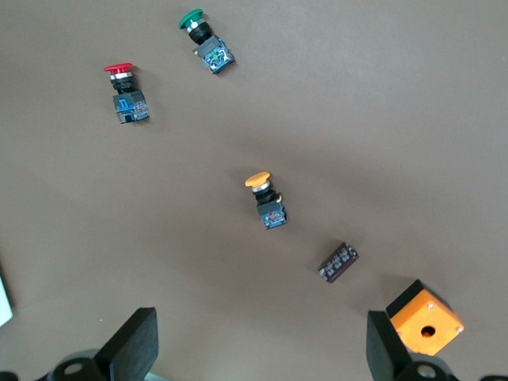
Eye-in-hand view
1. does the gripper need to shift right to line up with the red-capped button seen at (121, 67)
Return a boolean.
false
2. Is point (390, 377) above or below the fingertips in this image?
below
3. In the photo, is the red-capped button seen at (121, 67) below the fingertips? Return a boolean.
false
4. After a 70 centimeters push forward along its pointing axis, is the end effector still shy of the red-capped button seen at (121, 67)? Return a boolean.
false
